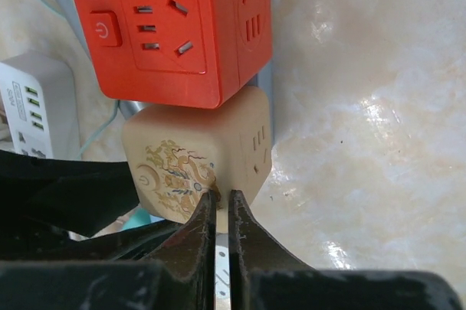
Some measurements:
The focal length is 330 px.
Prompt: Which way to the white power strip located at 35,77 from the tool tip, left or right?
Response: left

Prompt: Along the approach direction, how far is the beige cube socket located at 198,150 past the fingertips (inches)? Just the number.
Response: 0.3

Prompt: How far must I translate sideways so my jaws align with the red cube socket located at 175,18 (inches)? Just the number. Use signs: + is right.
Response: -0.6

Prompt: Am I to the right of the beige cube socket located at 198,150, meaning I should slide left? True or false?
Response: true

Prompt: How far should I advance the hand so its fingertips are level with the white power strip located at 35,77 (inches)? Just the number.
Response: 4.6

